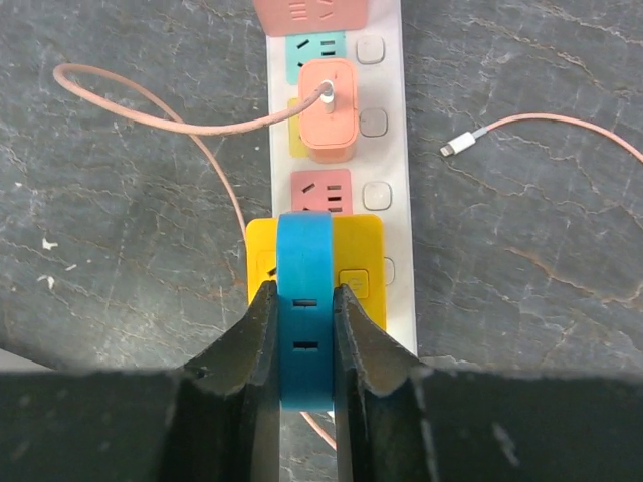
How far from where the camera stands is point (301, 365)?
0.119 metres

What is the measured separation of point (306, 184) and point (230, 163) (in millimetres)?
73

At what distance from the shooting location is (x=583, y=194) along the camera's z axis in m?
0.267

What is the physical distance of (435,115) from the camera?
0.897ft

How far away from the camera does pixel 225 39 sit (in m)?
0.282

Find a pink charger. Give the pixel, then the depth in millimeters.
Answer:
[330,121], 219 millimeters

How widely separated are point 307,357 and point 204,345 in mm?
178

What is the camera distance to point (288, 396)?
4.70 inches

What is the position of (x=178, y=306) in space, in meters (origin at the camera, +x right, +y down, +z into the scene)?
(-0.093, 0.043, 0.280)

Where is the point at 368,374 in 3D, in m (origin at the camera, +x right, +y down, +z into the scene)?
(0.008, 0.023, 0.075)

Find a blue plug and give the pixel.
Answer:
(304, 246)

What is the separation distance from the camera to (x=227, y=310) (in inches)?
10.95

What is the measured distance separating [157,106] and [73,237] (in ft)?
0.339

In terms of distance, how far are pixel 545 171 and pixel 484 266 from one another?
7.0 cm

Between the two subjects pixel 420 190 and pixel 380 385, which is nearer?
pixel 380 385

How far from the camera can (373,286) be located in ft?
0.532

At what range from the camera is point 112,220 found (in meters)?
0.284

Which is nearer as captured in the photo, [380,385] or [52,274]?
[380,385]

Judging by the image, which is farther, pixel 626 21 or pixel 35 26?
pixel 35 26

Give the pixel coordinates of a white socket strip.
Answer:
(394,151)

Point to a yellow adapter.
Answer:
(358,265)
